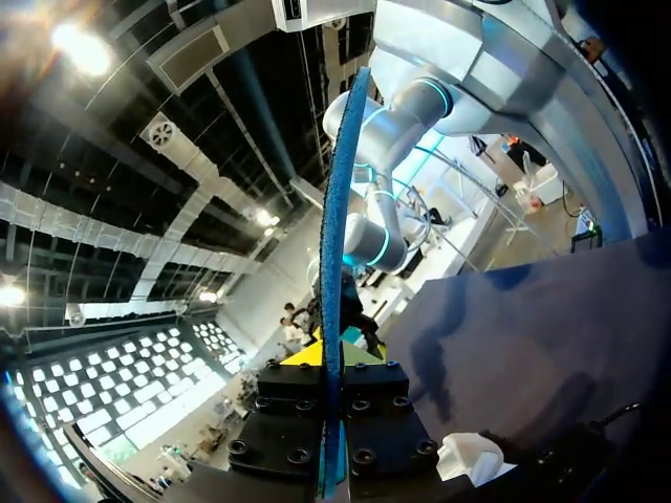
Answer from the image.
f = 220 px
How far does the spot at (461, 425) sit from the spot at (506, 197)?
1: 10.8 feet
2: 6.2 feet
1

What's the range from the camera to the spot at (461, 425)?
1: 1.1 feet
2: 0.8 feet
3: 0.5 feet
2

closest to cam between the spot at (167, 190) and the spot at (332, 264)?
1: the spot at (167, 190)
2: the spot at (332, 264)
2

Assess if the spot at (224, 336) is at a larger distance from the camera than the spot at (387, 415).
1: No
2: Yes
2

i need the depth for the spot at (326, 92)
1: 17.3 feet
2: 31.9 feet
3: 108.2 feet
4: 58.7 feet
1

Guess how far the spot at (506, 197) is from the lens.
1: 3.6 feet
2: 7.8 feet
2

